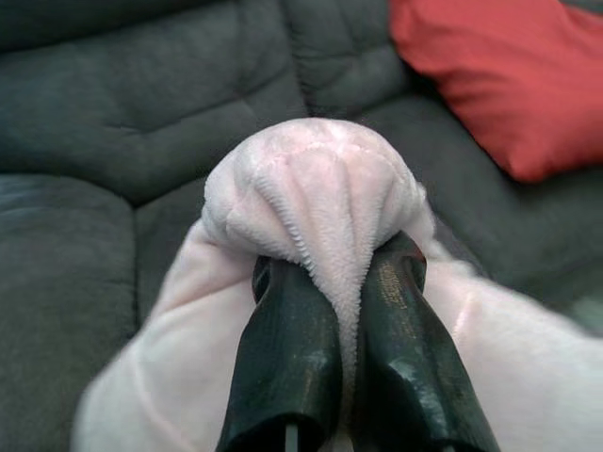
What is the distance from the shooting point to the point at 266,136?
0.288 ft

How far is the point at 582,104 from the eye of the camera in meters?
0.562

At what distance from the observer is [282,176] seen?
0.073 m

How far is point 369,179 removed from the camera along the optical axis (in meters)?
0.076

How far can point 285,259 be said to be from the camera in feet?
0.236

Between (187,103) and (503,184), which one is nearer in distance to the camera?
(503,184)

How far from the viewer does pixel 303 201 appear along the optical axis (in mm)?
71

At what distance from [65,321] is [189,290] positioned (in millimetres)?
410

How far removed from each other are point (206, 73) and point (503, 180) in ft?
1.931

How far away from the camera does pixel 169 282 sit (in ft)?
0.405

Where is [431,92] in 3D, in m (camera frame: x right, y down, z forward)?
(0.293, -0.297, 0.872)

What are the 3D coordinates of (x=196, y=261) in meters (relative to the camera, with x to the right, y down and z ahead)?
(-0.033, 0.012, 0.118)

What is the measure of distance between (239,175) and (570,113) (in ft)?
2.112

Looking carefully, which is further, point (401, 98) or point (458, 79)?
point (401, 98)

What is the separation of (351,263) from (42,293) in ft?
1.696

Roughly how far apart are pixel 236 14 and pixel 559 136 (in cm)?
63.5

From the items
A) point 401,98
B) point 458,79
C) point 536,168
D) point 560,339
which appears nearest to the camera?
point 560,339

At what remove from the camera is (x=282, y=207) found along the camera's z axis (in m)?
0.071

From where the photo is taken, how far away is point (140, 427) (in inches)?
4.20

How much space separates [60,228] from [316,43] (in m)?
0.631

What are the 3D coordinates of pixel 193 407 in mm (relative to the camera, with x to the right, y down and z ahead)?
(-32, 53, 109)

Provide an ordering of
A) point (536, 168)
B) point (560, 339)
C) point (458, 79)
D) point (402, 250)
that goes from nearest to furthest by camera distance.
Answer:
1. point (402, 250)
2. point (560, 339)
3. point (536, 168)
4. point (458, 79)

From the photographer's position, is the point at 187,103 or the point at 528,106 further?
the point at 187,103
